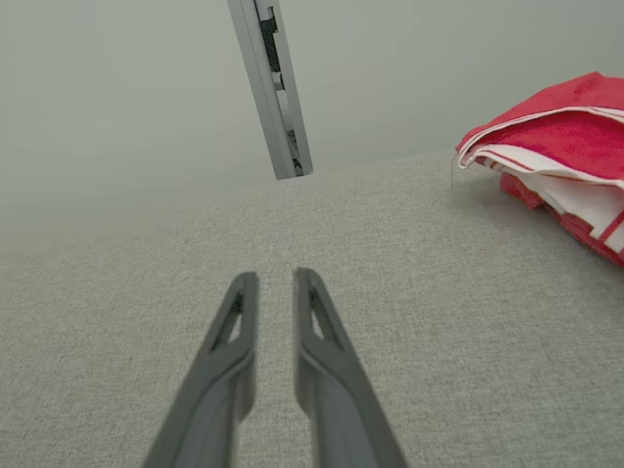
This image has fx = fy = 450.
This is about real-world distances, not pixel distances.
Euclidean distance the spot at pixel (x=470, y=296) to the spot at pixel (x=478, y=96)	51.6 cm
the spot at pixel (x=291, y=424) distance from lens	20.8 cm
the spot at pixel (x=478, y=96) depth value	68.1 cm
